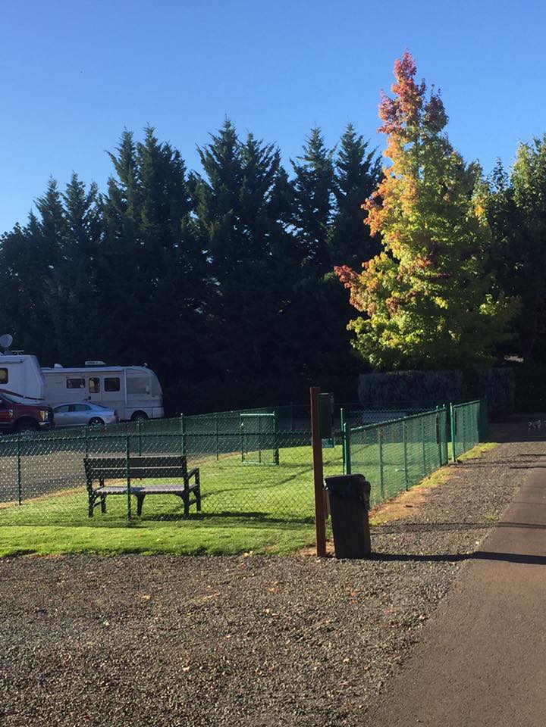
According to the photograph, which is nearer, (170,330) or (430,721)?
(430,721)

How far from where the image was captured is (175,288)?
47.3 meters

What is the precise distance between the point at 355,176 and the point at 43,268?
20144 millimetres

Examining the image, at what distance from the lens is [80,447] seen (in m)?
17.0

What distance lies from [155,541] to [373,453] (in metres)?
3.90

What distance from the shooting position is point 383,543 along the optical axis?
30.3ft

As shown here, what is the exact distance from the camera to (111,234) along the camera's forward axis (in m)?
49.5

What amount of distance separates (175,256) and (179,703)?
44549 mm

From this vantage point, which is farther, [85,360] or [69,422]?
[85,360]

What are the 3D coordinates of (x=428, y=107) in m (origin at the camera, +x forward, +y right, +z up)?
(31.58, 5.99, 9.83)

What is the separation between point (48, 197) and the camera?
53125 millimetres

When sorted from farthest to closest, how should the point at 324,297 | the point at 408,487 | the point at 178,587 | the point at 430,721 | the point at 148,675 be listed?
the point at 324,297
the point at 408,487
the point at 178,587
the point at 148,675
the point at 430,721

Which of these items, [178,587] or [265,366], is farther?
[265,366]

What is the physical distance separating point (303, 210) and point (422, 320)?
18744 mm

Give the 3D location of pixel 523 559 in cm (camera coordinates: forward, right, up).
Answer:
(819, 250, -195)

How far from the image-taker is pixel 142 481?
53.3ft

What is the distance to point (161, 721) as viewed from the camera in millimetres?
4512

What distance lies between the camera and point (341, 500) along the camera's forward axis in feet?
28.3

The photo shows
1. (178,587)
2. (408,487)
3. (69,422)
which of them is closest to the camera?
(178,587)

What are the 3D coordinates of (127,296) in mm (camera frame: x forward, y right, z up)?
(47250, -8347, 3857)

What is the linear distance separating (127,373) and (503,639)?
3343 centimetres

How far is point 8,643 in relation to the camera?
20.0 ft

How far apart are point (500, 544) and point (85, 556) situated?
15.1 feet
